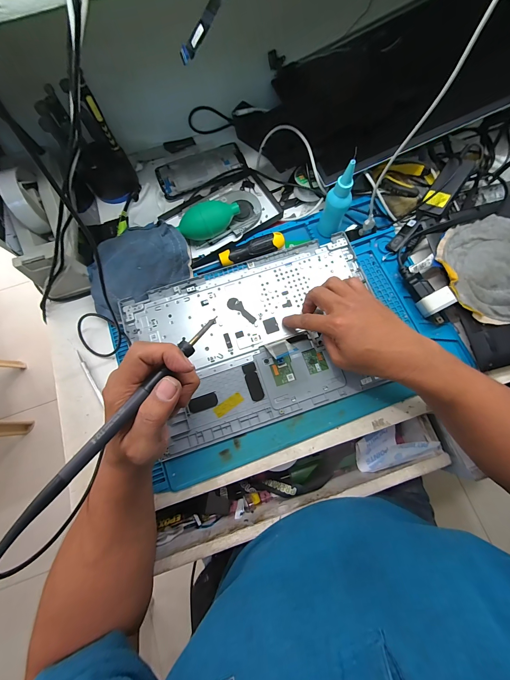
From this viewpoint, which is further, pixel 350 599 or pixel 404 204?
pixel 404 204

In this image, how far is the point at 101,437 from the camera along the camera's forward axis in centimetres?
20.3

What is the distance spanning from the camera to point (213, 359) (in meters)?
0.378

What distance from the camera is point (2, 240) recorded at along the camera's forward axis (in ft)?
1.181

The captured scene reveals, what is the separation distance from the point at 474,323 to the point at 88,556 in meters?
0.537

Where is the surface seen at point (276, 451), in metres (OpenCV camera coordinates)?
(0.029, 0.151, 0.358)

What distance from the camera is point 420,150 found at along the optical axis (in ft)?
1.463

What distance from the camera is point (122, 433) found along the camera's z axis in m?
0.220

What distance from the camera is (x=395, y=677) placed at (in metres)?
0.162

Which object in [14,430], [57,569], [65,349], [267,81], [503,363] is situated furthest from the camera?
[14,430]

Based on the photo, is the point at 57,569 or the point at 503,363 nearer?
the point at 57,569

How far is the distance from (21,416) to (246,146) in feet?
4.659

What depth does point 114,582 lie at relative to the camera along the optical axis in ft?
0.912

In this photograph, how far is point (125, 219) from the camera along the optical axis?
17.52 inches

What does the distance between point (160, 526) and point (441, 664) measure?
38.6cm

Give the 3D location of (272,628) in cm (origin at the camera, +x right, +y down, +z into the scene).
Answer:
(1.5, 24.1, 22.1)

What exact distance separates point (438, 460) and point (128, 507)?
1.308ft

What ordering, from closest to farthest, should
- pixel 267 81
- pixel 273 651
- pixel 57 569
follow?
pixel 273 651 < pixel 57 569 < pixel 267 81

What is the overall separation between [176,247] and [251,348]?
7.54 inches

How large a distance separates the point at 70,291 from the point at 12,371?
106.6 centimetres

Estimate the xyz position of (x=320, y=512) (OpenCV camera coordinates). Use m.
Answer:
(0.085, 0.222, 0.339)

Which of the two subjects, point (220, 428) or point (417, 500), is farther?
point (417, 500)

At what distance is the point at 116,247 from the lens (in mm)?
412
